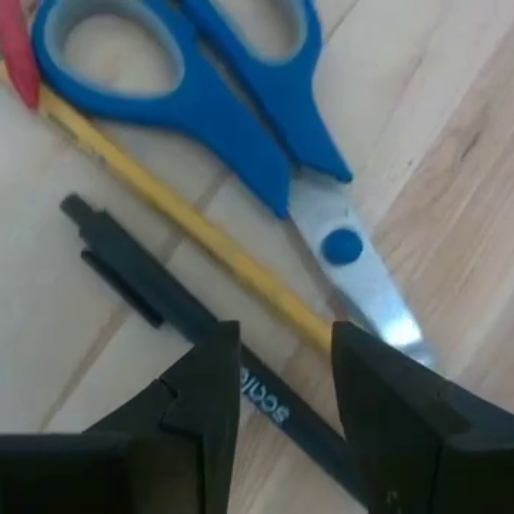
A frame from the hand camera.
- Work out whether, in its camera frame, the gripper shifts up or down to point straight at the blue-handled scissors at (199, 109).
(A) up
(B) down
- (A)
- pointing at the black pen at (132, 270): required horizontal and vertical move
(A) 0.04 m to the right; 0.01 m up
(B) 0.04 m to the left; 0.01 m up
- (B)
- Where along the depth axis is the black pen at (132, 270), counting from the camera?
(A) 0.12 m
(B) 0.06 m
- (A)
